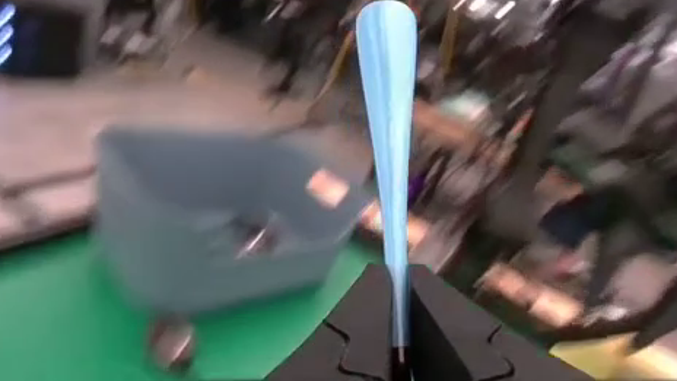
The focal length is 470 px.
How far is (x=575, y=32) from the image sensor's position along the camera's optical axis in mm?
507

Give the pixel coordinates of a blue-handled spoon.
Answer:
(384, 142)

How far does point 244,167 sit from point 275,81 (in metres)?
4.423

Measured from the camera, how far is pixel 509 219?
0.573 meters

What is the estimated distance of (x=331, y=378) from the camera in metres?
0.059

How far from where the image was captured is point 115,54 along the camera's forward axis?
148.94 inches

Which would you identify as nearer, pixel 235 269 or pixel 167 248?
pixel 167 248

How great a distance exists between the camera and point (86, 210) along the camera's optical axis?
0.515 metres

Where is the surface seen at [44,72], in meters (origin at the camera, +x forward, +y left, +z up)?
(2.927, 1.782, 0.716)

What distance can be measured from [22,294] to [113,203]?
0.104 meters

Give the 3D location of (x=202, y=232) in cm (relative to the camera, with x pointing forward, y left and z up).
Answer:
(38.0, 10.8, -3.4)

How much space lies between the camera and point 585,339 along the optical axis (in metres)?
0.556

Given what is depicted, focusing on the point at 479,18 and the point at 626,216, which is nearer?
the point at 626,216

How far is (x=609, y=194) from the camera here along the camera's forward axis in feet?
0.960

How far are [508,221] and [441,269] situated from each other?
0.417 ft

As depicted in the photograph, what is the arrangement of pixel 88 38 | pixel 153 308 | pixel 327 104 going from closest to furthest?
pixel 153 308 < pixel 88 38 < pixel 327 104

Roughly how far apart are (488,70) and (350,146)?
138.2 centimetres

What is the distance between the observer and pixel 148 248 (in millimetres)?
390
